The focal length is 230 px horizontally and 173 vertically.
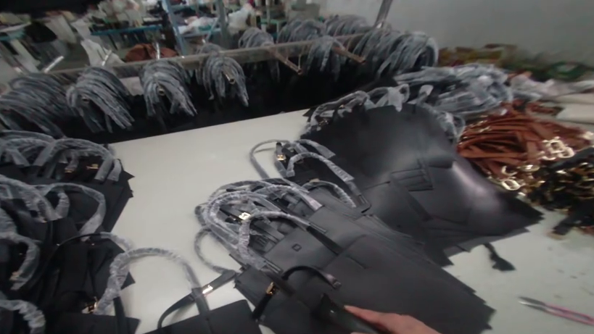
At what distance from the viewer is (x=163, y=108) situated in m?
1.04

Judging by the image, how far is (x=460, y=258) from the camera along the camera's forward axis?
0.53m

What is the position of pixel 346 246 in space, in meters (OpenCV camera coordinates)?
(0.112, 0.235, 0.502)

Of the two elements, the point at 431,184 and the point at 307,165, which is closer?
the point at 431,184

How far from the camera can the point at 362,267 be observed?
1.531ft

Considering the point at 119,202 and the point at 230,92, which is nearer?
the point at 119,202

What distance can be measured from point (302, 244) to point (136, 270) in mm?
400

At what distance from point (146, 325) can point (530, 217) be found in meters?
0.96

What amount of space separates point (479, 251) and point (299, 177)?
1.597 feet

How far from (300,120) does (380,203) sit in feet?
2.02

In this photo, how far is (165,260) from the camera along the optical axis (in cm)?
44.9

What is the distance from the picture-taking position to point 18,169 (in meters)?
0.56

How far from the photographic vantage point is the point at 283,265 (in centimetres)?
44.6

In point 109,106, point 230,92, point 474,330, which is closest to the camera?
point 474,330

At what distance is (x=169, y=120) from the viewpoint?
107.6 centimetres

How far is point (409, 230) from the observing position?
0.55 m

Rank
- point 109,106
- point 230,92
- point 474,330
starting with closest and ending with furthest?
1. point 474,330
2. point 109,106
3. point 230,92

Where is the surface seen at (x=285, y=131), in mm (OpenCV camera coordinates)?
(-53, -172, 946)

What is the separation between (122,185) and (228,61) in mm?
935

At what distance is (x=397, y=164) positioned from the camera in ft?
2.22

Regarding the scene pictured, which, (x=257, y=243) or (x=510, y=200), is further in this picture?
(x=510, y=200)

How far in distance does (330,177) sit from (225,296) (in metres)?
0.49

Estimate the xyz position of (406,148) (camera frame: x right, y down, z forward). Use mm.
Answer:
(279, -55, 698)
